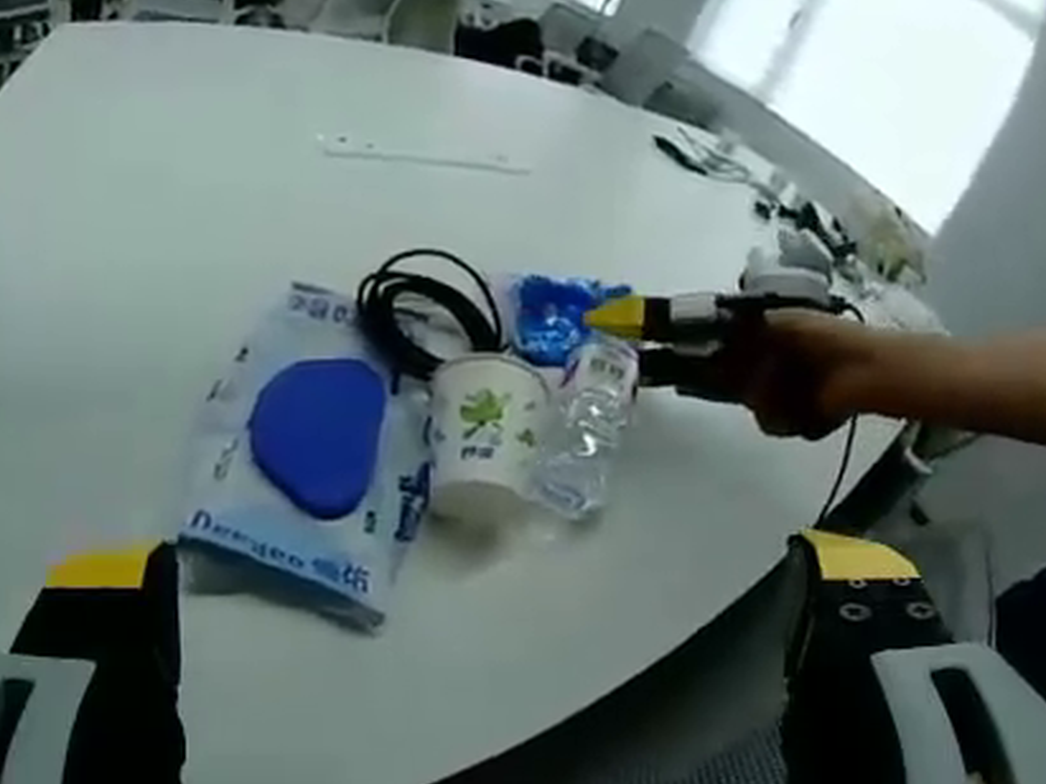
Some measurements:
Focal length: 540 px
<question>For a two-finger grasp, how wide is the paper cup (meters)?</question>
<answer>Around 0.060 m.</answer>
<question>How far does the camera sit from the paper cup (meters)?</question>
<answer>Around 0.289 m.</answer>
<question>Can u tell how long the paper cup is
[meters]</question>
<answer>Around 0.096 m.</answer>
